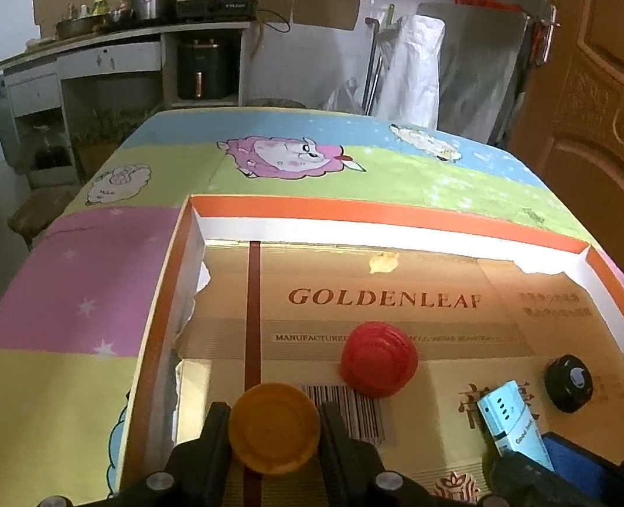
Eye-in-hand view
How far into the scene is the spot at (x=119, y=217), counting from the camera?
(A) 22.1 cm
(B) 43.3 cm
A
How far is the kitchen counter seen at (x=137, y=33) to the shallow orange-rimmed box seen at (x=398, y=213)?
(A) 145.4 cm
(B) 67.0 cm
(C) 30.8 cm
A
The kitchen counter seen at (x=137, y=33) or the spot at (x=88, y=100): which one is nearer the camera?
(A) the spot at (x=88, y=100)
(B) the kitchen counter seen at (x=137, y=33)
B
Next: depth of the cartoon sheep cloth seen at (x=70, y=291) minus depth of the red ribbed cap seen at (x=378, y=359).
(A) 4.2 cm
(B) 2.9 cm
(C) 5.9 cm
B
